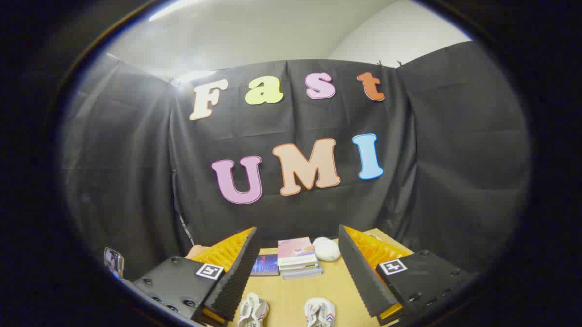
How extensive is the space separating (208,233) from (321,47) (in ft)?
9.708

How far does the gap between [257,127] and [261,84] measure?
391mm

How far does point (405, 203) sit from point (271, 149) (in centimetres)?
93.1

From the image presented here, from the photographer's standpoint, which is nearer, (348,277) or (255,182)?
(348,277)

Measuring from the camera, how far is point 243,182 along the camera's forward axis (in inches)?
37.15

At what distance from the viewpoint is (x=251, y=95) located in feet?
3.227

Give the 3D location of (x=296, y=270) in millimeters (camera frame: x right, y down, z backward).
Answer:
(14, 477, -495)

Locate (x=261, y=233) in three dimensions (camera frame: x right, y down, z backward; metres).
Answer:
(-0.192, 0.506, -0.925)

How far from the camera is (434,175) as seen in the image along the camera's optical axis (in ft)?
2.141

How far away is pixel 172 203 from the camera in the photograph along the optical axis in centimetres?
84.5

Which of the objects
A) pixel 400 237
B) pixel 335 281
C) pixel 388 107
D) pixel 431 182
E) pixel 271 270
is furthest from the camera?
pixel 388 107

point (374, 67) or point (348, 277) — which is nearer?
point (348, 277)

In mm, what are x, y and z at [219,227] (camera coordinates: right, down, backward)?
(-479, 479, -915)

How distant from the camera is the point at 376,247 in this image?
0.089 meters

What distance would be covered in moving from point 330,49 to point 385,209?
259.6 centimetres

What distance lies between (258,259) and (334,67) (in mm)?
1509

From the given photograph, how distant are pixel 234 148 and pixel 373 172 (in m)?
0.867

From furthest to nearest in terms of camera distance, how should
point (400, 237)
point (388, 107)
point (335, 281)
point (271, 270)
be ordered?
1. point (388, 107)
2. point (400, 237)
3. point (271, 270)
4. point (335, 281)

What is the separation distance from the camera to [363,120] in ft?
3.065

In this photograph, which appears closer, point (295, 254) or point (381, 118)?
point (295, 254)

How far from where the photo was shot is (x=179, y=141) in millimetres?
929

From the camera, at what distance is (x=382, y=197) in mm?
850

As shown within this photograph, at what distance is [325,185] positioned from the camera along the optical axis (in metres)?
0.914
